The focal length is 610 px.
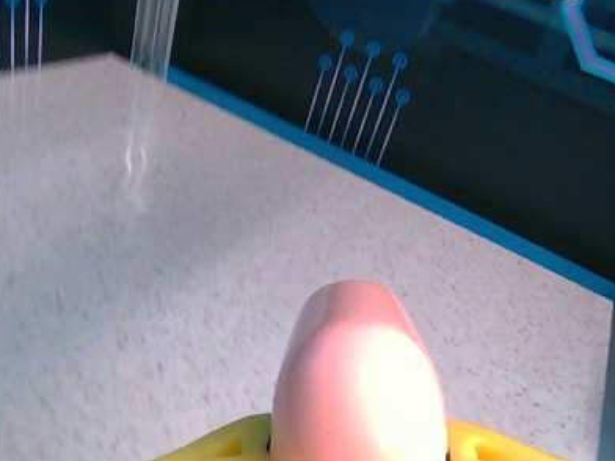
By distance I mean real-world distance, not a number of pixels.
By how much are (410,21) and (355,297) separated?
0.676 metres

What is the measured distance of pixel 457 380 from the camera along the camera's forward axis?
46.6 centimetres

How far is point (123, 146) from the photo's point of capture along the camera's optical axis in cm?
63.8

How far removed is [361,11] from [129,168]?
332 mm

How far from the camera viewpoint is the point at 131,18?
83.4cm

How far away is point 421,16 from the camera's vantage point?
27.23 inches

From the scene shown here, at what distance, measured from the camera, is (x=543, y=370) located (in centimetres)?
50.2

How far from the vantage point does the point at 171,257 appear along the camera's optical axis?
50.6 cm

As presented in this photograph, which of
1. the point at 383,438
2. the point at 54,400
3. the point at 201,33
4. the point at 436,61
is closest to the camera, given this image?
the point at 383,438

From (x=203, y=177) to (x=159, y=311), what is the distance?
0.210 meters

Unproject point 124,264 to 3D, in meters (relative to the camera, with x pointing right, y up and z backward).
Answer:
(-0.140, -0.026, -0.483)

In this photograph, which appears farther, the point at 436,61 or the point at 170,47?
the point at 170,47

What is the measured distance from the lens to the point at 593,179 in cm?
66.0

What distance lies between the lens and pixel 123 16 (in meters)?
0.822

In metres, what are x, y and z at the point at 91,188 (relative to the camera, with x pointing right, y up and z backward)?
(-0.191, 0.037, -0.560)

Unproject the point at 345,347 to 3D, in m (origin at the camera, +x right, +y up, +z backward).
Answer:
(0.004, -0.013, -0.070)

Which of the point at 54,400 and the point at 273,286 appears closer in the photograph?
the point at 54,400

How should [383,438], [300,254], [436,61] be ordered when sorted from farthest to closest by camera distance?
[436,61] → [300,254] → [383,438]

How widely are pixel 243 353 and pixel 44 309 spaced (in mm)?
137

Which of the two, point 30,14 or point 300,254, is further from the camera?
point 30,14

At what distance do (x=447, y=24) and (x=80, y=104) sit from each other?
0.419 metres

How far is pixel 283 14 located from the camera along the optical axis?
77.5cm
